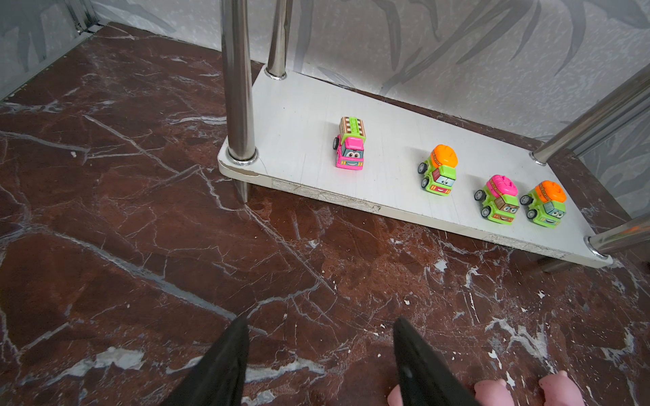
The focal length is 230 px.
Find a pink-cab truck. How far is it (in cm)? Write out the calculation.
Position in the image: (350, 138)
Opposite edges: (346, 168), (351, 116)
Size in the image = sqrt((351 - 346)**2 + (168 - 116)**2) = 52 px
Actual size ~ 5.5 cm
Distance from the camera = focal length * actual size / size in the image = 230 * 5.5 / 52 = 24.3 cm
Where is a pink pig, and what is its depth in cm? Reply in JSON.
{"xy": [560, 391], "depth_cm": 22.9}
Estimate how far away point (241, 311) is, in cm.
21.2
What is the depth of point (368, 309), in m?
0.244
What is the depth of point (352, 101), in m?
0.340
